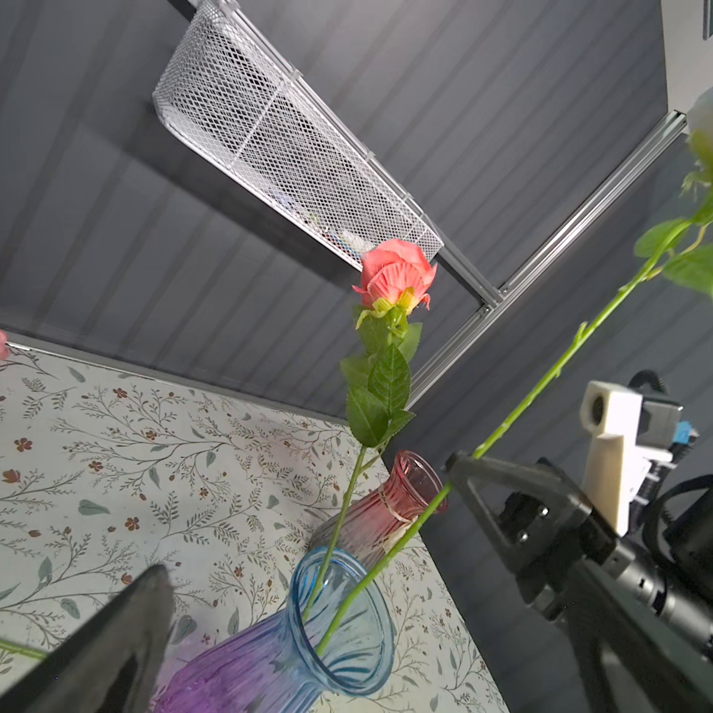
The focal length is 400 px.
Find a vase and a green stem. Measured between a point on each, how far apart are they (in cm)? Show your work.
Vase: pixel (382, 516), depth ≈ 56.0 cm
Green stem: pixel (318, 583), depth ≈ 32.6 cm
Offset in the image plane ≈ 7.0 cm
Depth offset = 56.0 − 32.6 = 23.4 cm
Straight-line distance = √(offset in the image plane² + depth offset²) = √(7.0² + 23.4²) = 24.4 cm
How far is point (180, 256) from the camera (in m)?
0.581
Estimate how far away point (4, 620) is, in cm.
33.8
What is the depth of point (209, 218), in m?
0.564
